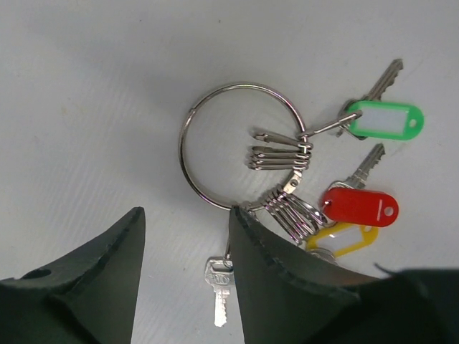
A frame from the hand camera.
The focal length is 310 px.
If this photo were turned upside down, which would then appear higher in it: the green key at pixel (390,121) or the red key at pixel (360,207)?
the red key

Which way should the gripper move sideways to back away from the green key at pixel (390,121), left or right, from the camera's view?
left

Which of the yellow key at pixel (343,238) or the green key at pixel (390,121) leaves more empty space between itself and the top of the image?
the yellow key

